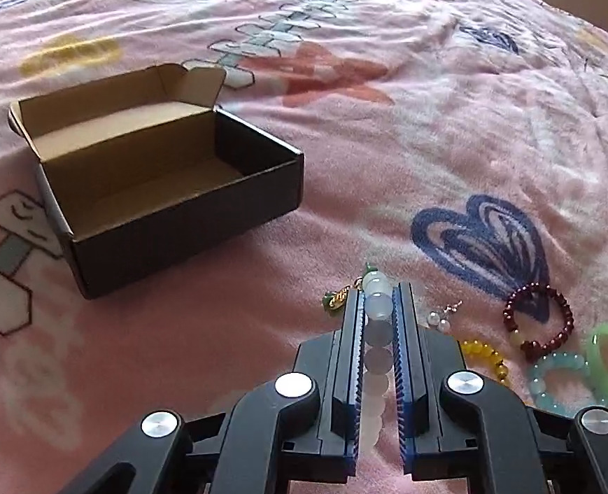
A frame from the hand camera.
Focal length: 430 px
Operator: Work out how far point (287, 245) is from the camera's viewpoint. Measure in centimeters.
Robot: 29.0
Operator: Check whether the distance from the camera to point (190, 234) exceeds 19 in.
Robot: no
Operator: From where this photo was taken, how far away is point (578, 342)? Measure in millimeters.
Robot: 270
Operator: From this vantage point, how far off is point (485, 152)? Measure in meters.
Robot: 0.391
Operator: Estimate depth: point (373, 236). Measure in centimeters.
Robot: 30.6
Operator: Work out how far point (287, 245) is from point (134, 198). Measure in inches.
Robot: 4.4
